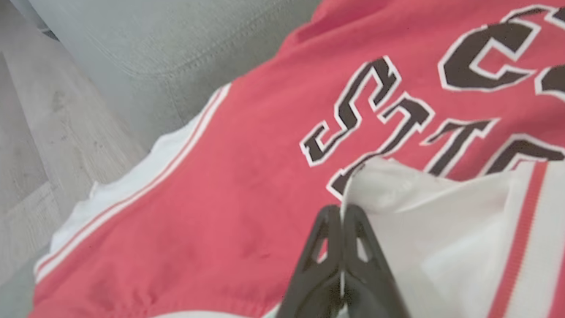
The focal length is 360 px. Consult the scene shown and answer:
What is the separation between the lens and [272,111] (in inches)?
8.02

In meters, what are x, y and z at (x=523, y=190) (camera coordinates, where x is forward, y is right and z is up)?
(0.097, 0.072, -0.009)

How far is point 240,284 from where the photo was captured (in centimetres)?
13.7

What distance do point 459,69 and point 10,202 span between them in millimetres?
1120

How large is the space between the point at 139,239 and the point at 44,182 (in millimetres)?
957

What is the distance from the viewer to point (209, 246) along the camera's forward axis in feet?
0.509

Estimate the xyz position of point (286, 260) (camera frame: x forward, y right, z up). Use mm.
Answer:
(136, 2, -39)

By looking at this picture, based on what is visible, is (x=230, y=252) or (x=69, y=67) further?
(x=69, y=67)

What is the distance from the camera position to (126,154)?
0.923 m

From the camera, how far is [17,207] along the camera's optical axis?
0.953m

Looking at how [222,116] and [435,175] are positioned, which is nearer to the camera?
[435,175]

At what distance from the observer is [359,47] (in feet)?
0.640

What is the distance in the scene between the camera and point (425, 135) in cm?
14.7

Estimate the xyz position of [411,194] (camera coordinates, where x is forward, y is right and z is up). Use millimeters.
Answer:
(113, 43, -12)

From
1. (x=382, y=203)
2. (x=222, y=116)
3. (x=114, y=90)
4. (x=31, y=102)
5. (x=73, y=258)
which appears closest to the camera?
(x=382, y=203)

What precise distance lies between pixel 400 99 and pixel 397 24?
0.053 metres

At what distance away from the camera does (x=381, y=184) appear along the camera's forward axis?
117 mm

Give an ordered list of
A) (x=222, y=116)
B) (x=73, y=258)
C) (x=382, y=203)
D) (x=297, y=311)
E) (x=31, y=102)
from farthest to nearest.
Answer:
(x=31, y=102) > (x=222, y=116) > (x=73, y=258) > (x=382, y=203) > (x=297, y=311)

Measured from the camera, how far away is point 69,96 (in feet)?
4.074

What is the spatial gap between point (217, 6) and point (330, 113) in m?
0.286

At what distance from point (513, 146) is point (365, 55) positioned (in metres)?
0.093

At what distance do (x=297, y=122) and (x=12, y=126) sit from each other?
4.460 feet

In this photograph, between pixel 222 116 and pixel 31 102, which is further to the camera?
pixel 31 102
